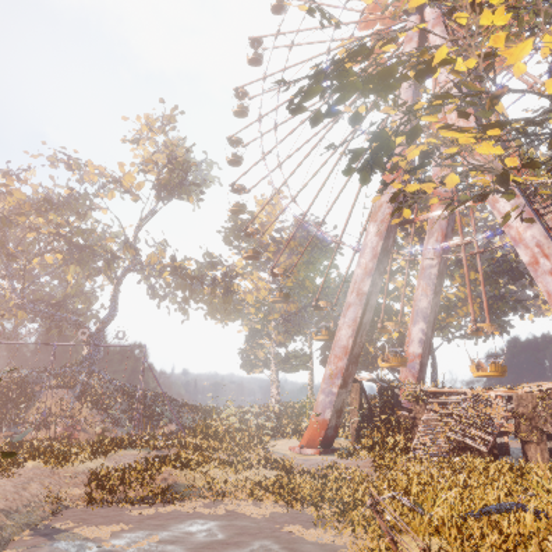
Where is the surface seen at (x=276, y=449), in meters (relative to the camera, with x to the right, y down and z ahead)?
(0.00, 9.46, 25.14)

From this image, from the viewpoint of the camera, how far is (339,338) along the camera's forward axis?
25.0 m

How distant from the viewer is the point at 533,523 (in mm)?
8513

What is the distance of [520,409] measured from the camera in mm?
20290

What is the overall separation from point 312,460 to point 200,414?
84.1 ft

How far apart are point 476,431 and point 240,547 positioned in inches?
543

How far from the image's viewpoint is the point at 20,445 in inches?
968

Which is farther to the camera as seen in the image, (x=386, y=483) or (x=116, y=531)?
(x=386, y=483)

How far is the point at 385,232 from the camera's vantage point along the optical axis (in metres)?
25.0

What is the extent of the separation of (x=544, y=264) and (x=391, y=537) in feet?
46.1

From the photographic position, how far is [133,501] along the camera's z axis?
13.6 meters

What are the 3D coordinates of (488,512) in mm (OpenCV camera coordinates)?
(4327, 4792, 9533)

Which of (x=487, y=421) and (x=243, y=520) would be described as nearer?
(x=243, y=520)

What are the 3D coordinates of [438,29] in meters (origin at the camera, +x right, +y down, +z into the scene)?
(9.81, -14.96, 26.45)

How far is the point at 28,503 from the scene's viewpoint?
1190cm

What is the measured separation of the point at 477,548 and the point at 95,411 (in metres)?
33.6

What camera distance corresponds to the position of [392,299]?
39365 millimetres

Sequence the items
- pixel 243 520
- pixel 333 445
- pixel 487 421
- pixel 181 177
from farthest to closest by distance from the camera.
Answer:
pixel 181 177
pixel 333 445
pixel 487 421
pixel 243 520

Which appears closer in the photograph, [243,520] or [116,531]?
[116,531]

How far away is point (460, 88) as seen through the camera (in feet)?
37.0

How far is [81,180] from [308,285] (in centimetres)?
3030

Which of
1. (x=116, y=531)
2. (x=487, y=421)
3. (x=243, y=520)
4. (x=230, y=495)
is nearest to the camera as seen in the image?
(x=116, y=531)

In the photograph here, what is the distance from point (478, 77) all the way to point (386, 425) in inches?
752
